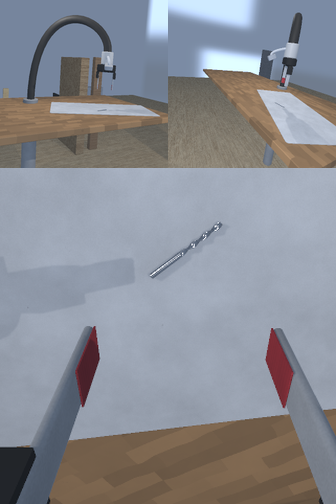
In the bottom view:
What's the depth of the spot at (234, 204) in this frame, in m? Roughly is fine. 0.22 metres
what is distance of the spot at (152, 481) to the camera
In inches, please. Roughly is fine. 16 inches
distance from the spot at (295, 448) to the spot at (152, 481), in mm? 171 millimetres
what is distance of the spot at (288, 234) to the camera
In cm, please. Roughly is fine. 23 centimetres
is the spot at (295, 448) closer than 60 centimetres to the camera Yes
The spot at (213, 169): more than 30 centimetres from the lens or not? No
